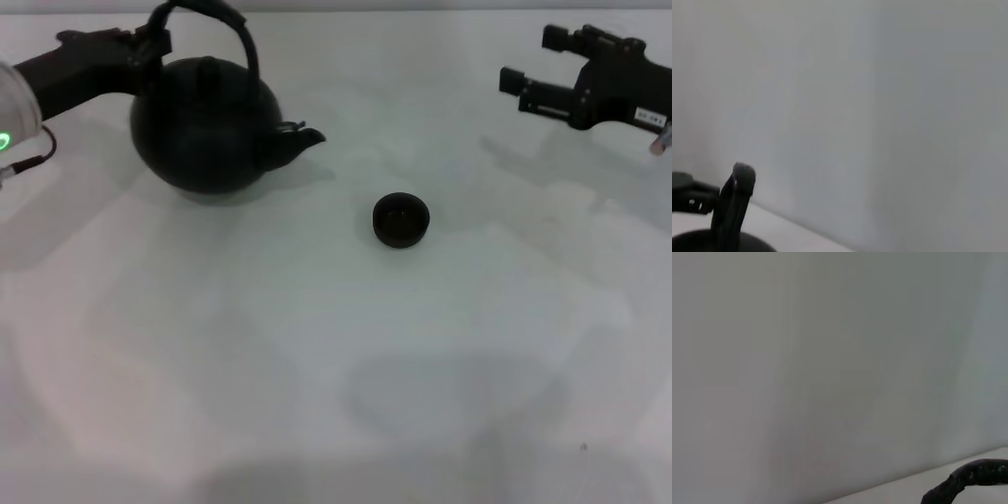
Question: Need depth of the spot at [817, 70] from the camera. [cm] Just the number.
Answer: 56.4

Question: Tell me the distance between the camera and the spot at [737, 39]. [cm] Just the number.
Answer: 69.9

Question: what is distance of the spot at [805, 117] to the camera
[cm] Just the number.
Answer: 60.6

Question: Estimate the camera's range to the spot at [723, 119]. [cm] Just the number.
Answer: 79.9

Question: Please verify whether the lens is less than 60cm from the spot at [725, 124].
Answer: No.

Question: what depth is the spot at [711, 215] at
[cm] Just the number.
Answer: 73.9

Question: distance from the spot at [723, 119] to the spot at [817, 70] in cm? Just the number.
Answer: 30.2

